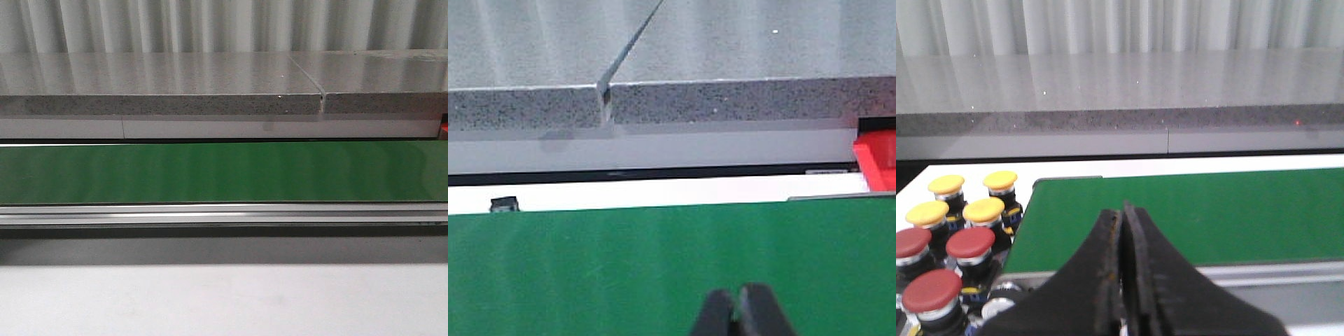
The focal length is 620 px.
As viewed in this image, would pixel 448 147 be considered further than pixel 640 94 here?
Yes

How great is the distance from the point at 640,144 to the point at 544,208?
0.332 feet

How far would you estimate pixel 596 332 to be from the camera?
0.951 ft

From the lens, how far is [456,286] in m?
0.335

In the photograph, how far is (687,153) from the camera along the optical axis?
0.570 meters

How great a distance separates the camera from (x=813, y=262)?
321 mm

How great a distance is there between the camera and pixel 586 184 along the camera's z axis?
58.0 cm

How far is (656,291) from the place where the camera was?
313 mm

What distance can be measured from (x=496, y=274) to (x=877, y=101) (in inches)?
13.22

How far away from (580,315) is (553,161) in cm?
30.4

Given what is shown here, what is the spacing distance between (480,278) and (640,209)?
0.325ft

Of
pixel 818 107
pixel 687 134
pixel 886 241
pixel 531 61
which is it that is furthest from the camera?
pixel 531 61

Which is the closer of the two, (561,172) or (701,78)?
(701,78)

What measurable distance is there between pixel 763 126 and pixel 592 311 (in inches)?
11.44

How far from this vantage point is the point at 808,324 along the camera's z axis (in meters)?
0.279

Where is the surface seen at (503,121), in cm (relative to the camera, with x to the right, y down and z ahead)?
(-14.4, -4.0, 55.4)

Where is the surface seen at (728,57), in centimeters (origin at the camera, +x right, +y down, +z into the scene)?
(5.3, -10.5, 58.3)

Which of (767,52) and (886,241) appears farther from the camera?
(767,52)

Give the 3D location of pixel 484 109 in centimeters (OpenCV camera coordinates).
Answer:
(-16.0, -5.1, 55.1)

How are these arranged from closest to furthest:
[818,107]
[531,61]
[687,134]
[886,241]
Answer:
[886,241], [818,107], [687,134], [531,61]

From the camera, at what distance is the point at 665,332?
285 millimetres

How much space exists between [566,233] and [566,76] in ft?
0.737

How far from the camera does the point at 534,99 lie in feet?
1.775
